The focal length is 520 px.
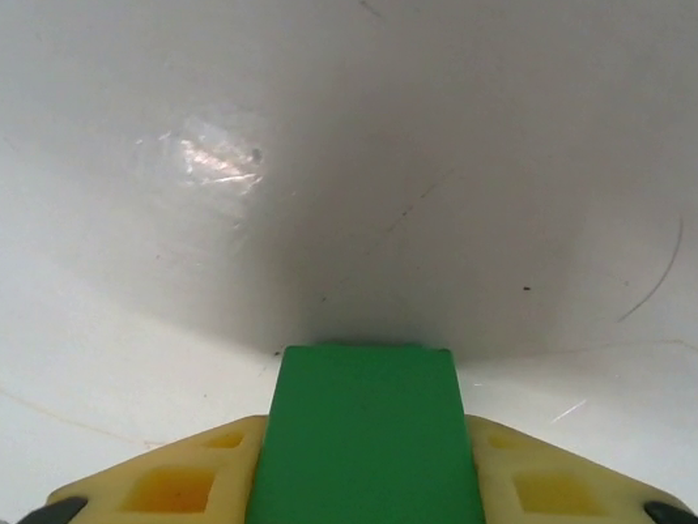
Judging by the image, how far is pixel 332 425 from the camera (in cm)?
7.9

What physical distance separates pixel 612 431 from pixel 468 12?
89 millimetres

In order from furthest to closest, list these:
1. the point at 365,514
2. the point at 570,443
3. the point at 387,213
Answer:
the point at 570,443 → the point at 387,213 → the point at 365,514

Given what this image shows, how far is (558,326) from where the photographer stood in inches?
3.76

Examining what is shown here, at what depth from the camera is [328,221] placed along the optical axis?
8.9cm

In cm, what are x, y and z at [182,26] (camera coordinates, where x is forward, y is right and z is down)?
(7.6, -2.5, -3.5)

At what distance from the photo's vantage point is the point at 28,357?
113mm

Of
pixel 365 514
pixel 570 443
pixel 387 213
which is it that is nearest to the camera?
pixel 365 514

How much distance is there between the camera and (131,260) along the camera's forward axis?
0.097 meters

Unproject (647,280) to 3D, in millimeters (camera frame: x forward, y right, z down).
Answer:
(89, 53, 3)

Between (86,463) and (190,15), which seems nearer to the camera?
(190,15)

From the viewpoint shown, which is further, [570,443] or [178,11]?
[570,443]

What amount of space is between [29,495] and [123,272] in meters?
0.085

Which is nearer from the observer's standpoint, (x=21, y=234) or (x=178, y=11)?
(x=178, y=11)

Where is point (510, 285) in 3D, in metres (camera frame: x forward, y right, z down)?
(0.092, 0.029, 0.004)

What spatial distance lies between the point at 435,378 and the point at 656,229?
0.045 metres

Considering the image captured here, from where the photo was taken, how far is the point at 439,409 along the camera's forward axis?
0.083m

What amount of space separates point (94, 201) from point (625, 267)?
0.310ft

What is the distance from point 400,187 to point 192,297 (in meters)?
0.046

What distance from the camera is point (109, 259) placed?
98mm

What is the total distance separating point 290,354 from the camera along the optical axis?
94 mm

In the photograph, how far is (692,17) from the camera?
6.9 cm

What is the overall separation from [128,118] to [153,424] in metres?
0.071
